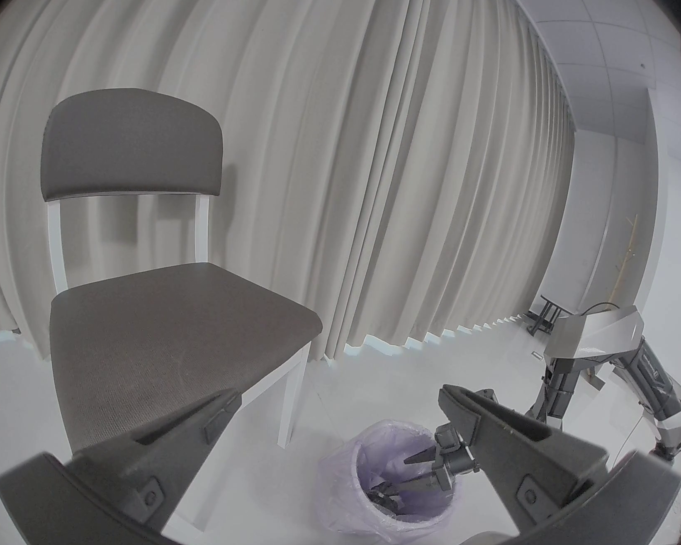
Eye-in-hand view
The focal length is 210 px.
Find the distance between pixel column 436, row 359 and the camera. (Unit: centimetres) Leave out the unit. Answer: 109.5
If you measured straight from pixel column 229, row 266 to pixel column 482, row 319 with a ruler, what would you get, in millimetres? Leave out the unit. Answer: 1869
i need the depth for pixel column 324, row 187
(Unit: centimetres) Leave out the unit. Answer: 62.5
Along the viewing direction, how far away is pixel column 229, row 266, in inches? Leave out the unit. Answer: 24.1
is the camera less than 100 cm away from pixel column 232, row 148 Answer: Yep.
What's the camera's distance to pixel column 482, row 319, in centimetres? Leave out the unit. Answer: 159.2
